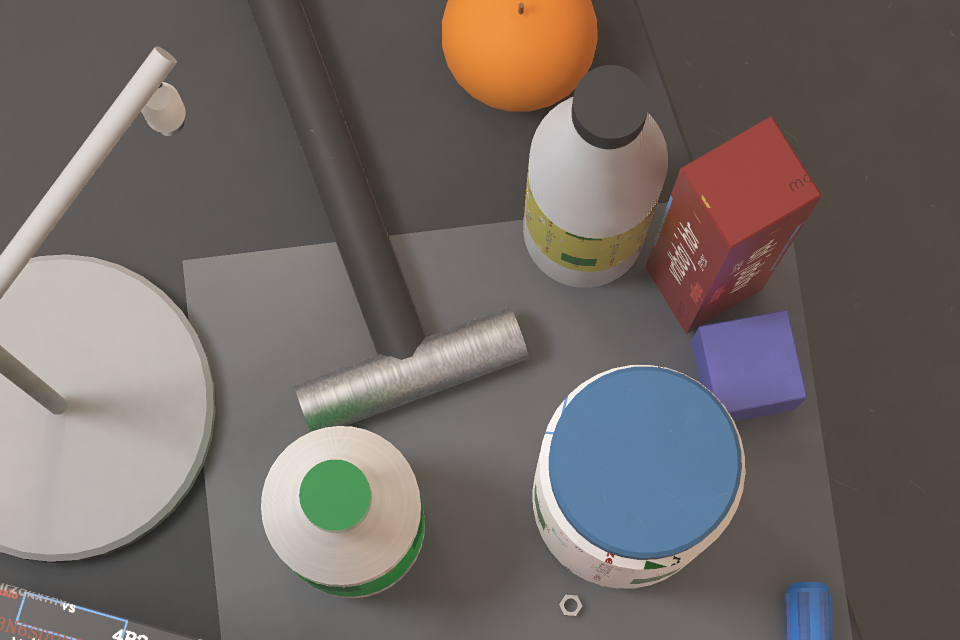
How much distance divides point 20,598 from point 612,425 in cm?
27.8

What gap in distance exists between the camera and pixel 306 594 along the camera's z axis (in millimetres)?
1120

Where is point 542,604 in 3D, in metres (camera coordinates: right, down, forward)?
(0.030, 0.136, 1.119)

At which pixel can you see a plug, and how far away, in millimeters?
(165, 111), 896 millimeters

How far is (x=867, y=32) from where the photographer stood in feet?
6.818

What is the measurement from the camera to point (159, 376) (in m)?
1.124

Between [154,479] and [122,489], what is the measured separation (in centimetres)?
1.6

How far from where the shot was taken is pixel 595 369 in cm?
113.9

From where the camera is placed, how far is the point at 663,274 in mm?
1112

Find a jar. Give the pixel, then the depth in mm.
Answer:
(637,476), 976 mm

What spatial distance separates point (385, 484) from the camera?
101.3 centimetres

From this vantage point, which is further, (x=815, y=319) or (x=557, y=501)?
(x=815, y=319)

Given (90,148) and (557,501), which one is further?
(557,501)

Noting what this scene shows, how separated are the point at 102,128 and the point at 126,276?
0.840ft

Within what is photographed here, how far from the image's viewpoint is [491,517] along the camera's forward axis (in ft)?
3.696

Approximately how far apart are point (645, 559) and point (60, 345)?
319 millimetres

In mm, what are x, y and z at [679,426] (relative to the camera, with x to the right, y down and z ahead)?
(83, 44, 980)

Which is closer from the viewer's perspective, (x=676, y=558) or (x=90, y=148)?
(x=90, y=148)

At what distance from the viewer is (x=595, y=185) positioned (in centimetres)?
98.3
